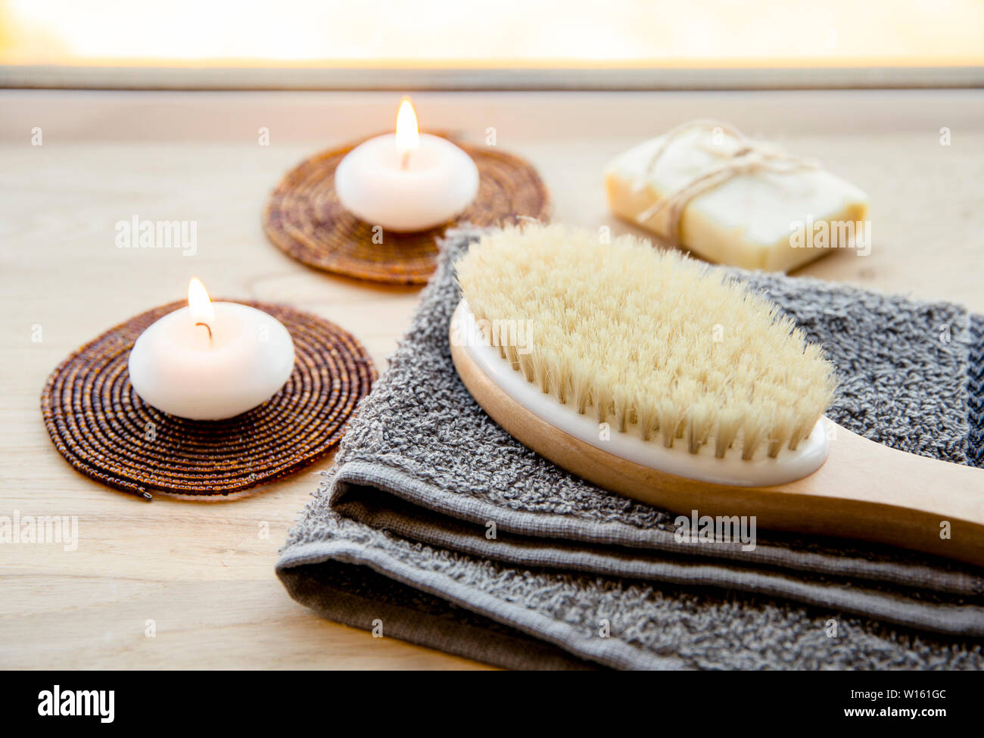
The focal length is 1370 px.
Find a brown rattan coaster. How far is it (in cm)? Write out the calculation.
Pixel: (203, 446)
Endpoints: (50, 432), (366, 393)
Apparent size = √((366 − 50)² + (432 − 393)²) = 318 px
True size ≈ 9.5 cm
Distance from the camera = focal length × true size ÷ apparent size = 1370 × 9.5 ÷ 318 = 40.9 cm
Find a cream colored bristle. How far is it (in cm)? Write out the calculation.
Pixel: (648, 340)
Endpoints: (459, 260), (822, 413)
Apparent size = √((822 − 459)² + (413 − 260)²) = 394 px
True size ≈ 10.6 cm
Distance from the camera = focal length × true size ÷ apparent size = 1370 × 10.6 ÷ 394 = 36.9 cm
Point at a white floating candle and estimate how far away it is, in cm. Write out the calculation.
Pixel: (212, 358)
Endpoints: (131, 370), (292, 348)
Apparent size = √((292 − 131)² + (370 − 348)²) = 162 px
True size ≈ 4.7 cm
Distance from the camera = focal length × true size ÷ apparent size = 1370 × 4.7 ÷ 162 = 39.7 cm
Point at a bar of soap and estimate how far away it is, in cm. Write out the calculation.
Pixel: (739, 203)
Endpoints: (605, 174), (869, 235)
Apparent size = √((869 − 605)² + (235 − 174)²) = 271 px
True size ≈ 9.2 cm
Distance from the camera = focal length × true size ÷ apparent size = 1370 × 9.2 ÷ 271 = 46.5 cm
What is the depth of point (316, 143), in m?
0.545
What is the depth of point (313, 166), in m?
0.522
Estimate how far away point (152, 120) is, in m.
0.542
